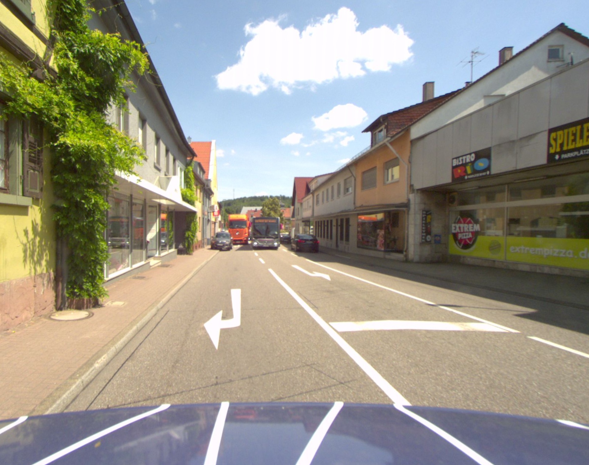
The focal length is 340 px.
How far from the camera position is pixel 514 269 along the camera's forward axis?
47.3 ft

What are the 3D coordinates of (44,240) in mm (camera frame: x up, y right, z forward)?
(-142, -4267, 4986)

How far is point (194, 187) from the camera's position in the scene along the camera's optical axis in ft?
73.5

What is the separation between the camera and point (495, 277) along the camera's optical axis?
13306mm

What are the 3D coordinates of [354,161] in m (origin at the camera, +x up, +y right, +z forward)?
(4.74, 3.60, 23.80)

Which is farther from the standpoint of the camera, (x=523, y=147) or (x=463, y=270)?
(x=463, y=270)

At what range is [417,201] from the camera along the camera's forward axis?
1805 centimetres

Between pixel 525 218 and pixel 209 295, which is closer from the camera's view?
pixel 209 295

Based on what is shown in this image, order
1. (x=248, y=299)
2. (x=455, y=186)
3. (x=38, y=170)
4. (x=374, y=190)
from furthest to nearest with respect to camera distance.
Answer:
(x=374, y=190) > (x=455, y=186) > (x=248, y=299) > (x=38, y=170)

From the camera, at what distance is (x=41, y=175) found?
4.89 metres

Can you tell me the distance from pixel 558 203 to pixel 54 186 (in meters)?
14.5

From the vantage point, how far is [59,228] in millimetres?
5080

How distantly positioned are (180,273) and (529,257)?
494 inches

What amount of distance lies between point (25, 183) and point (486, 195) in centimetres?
1922

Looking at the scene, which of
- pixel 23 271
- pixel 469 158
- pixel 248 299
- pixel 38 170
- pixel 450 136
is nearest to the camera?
pixel 23 271

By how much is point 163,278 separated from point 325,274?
6385 millimetres

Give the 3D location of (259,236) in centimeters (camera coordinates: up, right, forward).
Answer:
(-36, -369, 3232)

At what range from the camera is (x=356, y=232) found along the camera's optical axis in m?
26.1

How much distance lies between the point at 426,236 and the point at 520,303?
332 inches

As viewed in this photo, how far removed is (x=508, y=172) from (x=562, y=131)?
197cm

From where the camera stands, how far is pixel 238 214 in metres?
44.2

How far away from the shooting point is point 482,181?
47.0ft

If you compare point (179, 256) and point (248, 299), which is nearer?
point (248, 299)
